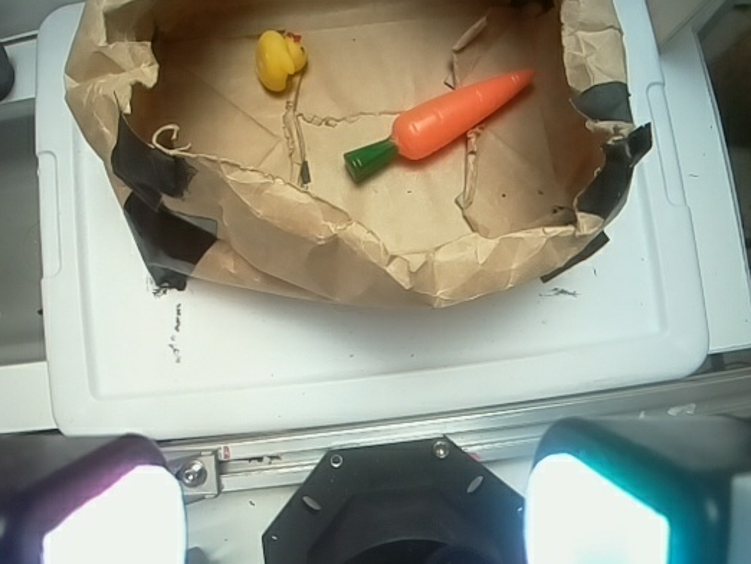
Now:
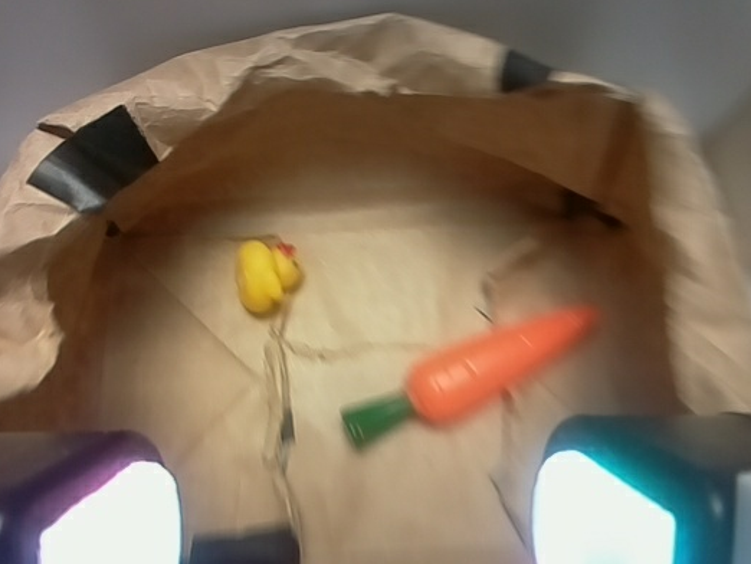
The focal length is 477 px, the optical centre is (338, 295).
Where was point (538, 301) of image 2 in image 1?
[491, 72]
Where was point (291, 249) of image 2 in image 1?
[298, 38]
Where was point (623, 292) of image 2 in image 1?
[554, 57]
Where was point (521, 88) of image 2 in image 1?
out of view
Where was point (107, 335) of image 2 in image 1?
[160, 119]
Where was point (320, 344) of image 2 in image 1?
[325, 113]
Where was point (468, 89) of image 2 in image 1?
out of view
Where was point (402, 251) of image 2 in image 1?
[384, 39]
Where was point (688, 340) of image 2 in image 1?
[570, 39]
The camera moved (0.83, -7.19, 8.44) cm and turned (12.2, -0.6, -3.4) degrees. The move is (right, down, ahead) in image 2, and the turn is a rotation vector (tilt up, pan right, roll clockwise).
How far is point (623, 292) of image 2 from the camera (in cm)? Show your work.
Same point in image 1: (554, 57)
Lens distortion: too large to triangulate
Depth ≈ 21.1 cm
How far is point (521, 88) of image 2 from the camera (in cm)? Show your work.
Same point in image 1: out of view, so can't triangulate
Depth ≈ 14.9 cm
